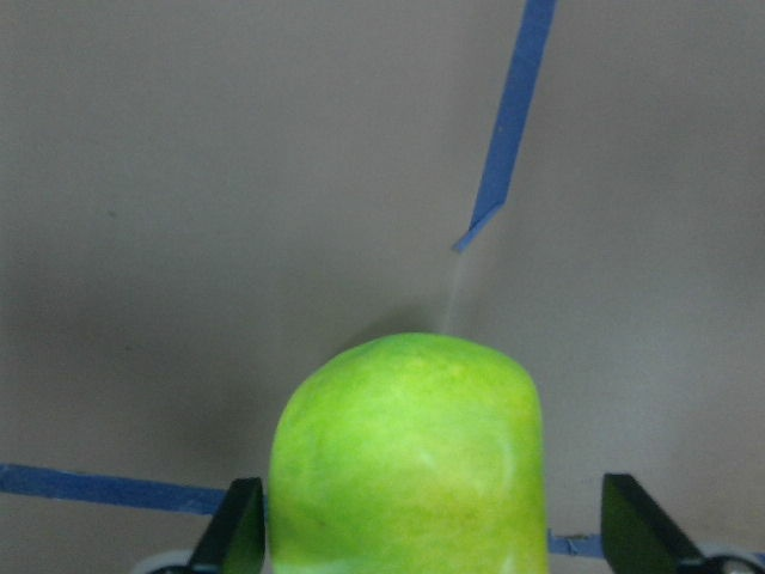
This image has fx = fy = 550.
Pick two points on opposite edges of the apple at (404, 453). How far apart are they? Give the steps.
Physical size ~ 7.7 cm
Opposite edges: (271, 453), (542, 453)
Size in the image = 542 - 271 = 271 px
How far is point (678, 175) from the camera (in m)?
0.19
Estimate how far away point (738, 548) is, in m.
0.22
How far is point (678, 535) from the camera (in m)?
0.11
